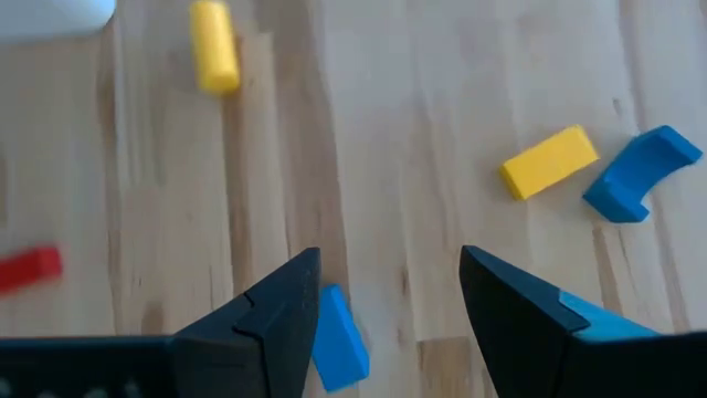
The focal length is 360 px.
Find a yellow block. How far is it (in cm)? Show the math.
Pixel: (563, 154)
Edge pixels: (508, 184), (588, 140)
Size in pixels = √((588 − 508)² + (184 − 140)²) = 91 px
True size ≈ 6.4 cm
Depth = focal length × true size / size in pixels = 360 × 6.4 / 91 = 25.3 cm
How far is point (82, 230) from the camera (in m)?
0.283
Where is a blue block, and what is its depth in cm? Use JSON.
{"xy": [658, 153], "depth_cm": 23.9}
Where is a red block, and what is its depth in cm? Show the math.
Pixel: (33, 266)
Edge pixels: (23, 252), (32, 283)
Size in pixels = √((32 − 23)² + (283 − 252)²) = 32 px
True size ≈ 2.5 cm
Depth = focal length × true size / size in pixels = 360 × 2.5 / 32 = 28.1 cm
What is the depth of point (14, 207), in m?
0.288
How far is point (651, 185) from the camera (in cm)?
24.8
